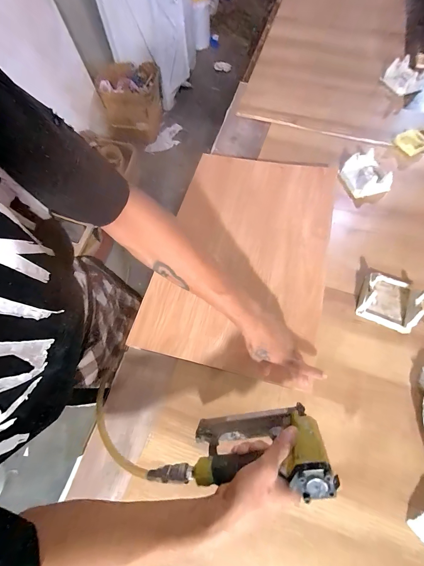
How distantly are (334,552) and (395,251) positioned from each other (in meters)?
0.614

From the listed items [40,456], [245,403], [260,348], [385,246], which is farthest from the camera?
[40,456]

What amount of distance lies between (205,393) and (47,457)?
1224 millimetres

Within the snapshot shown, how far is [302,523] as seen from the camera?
1.274 feet

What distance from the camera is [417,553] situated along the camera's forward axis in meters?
0.362

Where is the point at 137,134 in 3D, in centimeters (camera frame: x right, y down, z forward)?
(-55.6, -111.2, 203.1)

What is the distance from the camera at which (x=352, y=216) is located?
665 millimetres

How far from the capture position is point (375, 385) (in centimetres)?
48.0

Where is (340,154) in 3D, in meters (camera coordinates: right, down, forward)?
(0.395, -0.389, 0.791)

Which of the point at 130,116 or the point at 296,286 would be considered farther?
the point at 130,116

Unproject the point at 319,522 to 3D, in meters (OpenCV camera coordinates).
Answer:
(0.175, 0.389, 0.387)

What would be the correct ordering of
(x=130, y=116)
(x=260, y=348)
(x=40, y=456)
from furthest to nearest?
(x=130, y=116), (x=40, y=456), (x=260, y=348)

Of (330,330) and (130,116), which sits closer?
(330,330)

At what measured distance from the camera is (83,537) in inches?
10.42

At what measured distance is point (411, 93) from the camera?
0.854 metres

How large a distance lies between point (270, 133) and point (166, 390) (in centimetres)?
82.6

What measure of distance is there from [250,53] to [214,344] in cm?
266.8

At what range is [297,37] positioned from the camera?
101.0cm

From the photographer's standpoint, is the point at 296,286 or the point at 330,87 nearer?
the point at 296,286

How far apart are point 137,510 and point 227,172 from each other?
736 millimetres

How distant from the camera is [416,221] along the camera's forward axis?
24.99 inches

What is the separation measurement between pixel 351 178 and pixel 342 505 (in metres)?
0.775

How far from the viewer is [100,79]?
1859 millimetres
